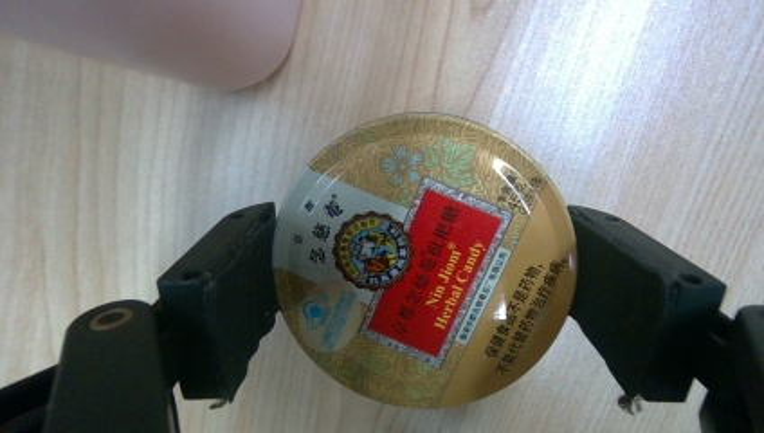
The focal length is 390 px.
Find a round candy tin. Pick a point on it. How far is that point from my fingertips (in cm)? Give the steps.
Where the fingertips would meet: at (415, 242), depth: about 11.4 cm
Round candy tin: at (426, 240), depth: about 8.4 cm
Forward = object depth - fingertip depth = 8.4 - 11.4 = -3.0 cm
Right of the fingertips: about 0.0 cm
Down from the fingertips: about -0.2 cm
Distance = sqrt(forward^2 + right^2 + down^2) = sqrt((-3.0)^2 + 0.0^2 + (-0.2)^2) = 3.0 cm
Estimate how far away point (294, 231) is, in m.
0.087
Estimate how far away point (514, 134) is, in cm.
12.0
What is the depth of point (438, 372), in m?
0.090
